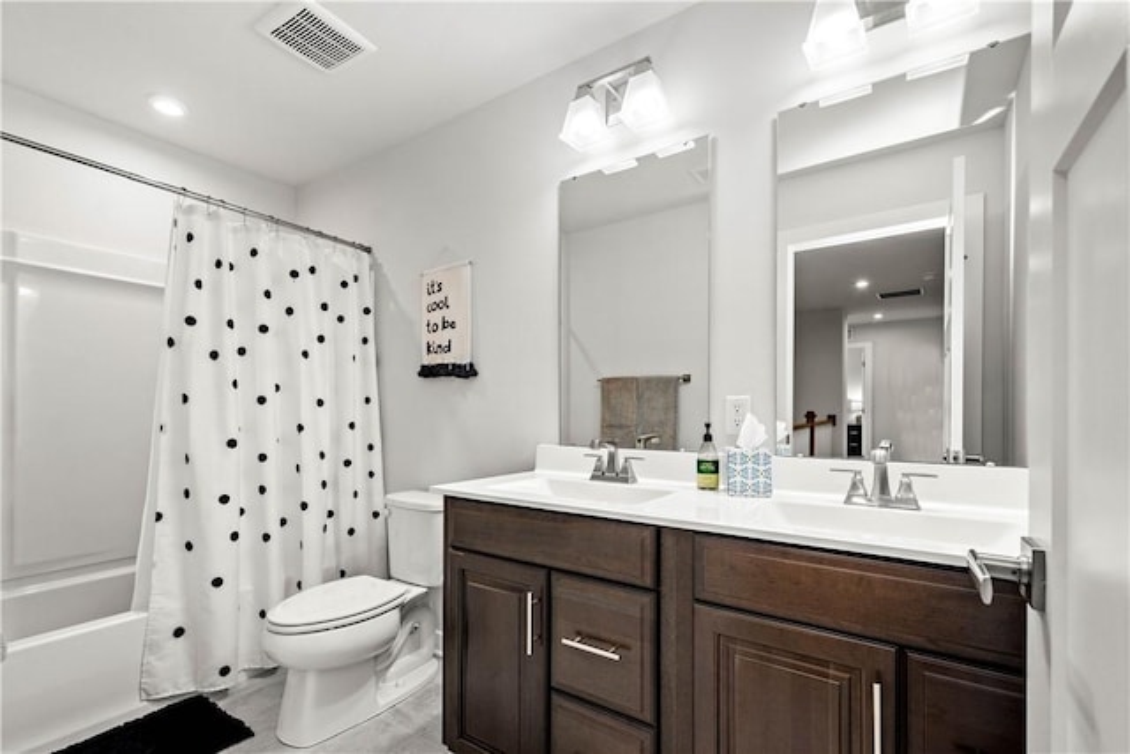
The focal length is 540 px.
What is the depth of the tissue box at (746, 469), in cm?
155.7
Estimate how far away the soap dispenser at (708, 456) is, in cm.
165.2
